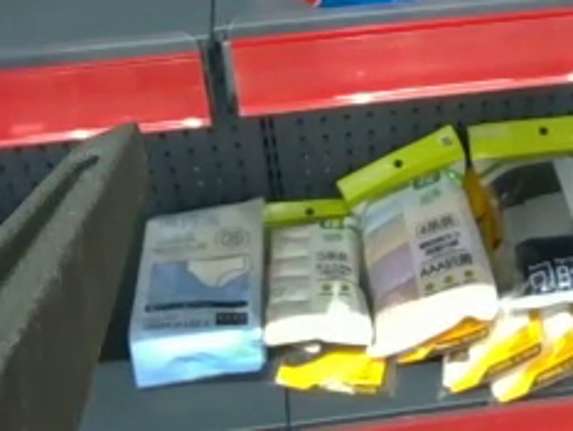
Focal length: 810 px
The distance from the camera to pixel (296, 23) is 41 centimeters.
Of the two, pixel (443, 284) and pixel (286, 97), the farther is pixel (443, 284).
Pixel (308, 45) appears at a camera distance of 41 centimeters.
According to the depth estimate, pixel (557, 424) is 73 centimeters from the camera.
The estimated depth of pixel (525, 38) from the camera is 40 centimeters.
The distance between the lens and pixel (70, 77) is 42 centimeters.
